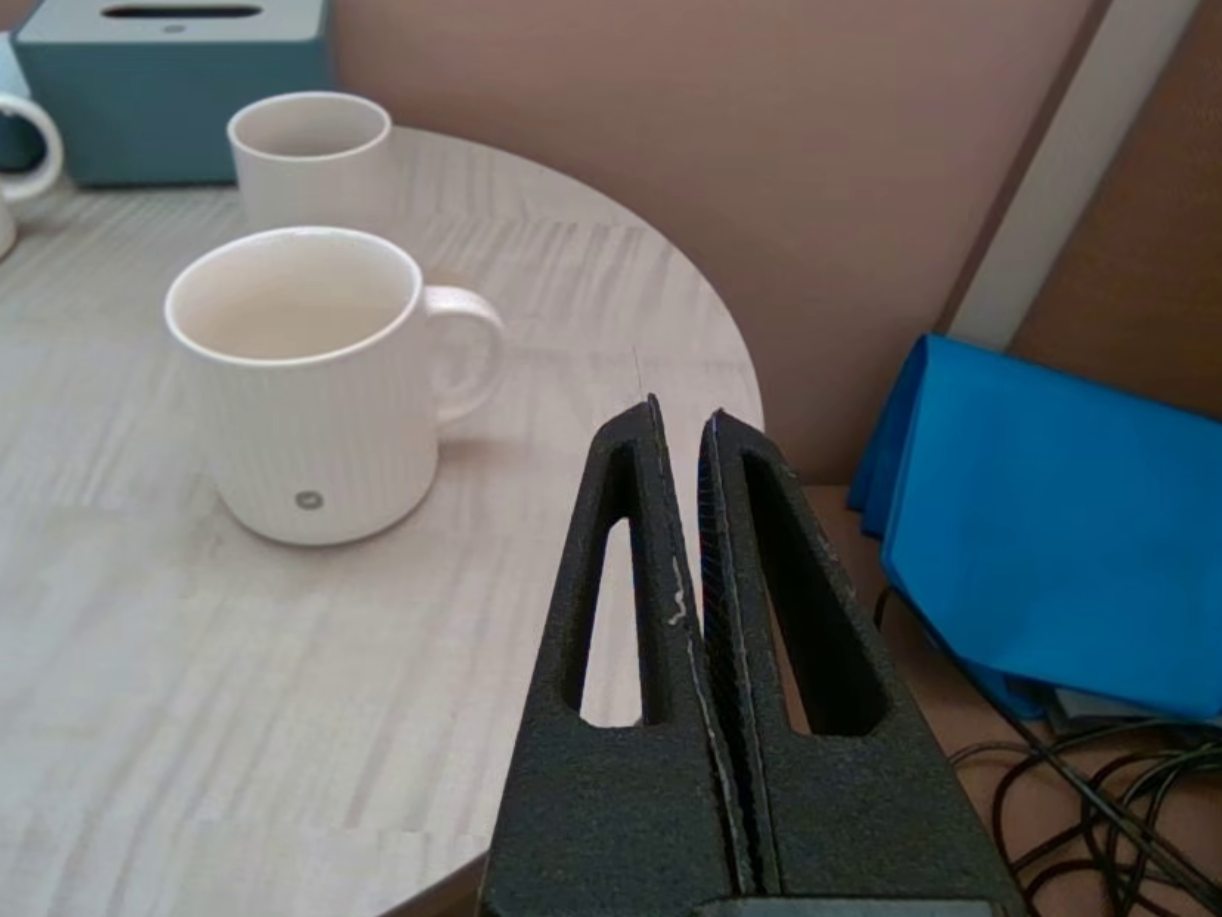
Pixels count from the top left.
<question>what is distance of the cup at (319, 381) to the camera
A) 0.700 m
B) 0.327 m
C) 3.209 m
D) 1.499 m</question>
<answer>B) 0.327 m</answer>
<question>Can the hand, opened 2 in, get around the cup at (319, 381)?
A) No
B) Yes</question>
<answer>A) No</answer>
